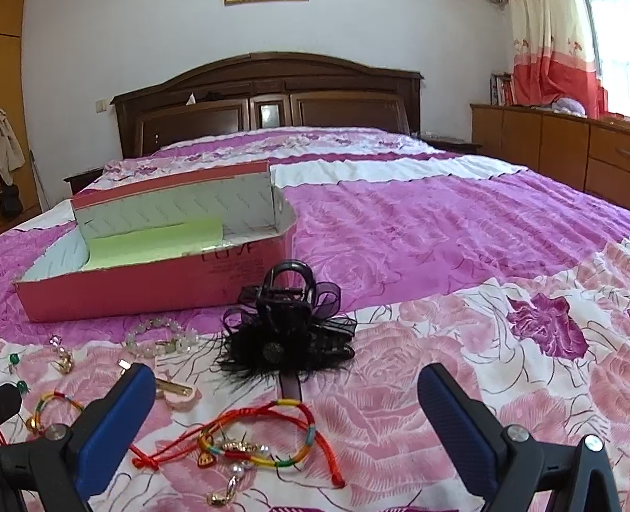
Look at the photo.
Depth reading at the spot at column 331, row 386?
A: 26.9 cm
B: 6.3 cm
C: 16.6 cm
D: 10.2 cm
C
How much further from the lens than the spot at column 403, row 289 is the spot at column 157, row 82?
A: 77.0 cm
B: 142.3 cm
B
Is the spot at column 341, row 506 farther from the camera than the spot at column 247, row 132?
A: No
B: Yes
A
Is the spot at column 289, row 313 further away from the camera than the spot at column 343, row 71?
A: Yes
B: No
B
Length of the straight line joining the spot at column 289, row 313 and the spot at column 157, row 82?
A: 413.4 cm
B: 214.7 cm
B
